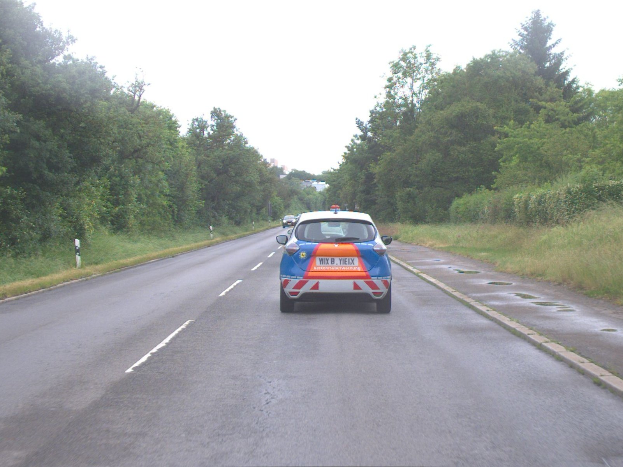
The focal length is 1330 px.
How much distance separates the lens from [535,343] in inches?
621

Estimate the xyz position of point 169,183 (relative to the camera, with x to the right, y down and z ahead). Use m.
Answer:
(-8.17, -2.89, 77.08)

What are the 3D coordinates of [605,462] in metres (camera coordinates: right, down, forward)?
(1.85, 1.43, 8.37)

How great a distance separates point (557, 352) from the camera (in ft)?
47.5

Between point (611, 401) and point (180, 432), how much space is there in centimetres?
379

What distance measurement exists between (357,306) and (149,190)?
56.3 metres

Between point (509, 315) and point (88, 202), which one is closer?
point (509, 315)

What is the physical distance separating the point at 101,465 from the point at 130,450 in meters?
0.51

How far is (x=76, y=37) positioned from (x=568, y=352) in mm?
34541

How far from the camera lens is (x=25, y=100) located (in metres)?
43.7

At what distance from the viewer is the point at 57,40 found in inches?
1777

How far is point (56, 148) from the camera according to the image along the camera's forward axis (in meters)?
43.9

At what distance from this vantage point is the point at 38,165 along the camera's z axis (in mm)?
43923

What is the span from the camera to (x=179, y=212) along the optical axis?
77466mm

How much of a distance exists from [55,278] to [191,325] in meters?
15.3

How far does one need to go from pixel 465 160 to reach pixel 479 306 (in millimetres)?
58733

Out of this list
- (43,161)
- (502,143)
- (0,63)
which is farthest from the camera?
(502,143)

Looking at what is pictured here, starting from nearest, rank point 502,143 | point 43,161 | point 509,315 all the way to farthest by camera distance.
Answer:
point 509,315 < point 43,161 < point 502,143

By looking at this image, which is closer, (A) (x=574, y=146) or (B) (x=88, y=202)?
(B) (x=88, y=202)

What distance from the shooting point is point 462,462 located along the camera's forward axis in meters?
8.28

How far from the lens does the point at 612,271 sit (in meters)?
22.1

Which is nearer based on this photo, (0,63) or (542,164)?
(0,63)

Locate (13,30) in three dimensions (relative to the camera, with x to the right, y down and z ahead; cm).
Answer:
(-994, -674, 4465)
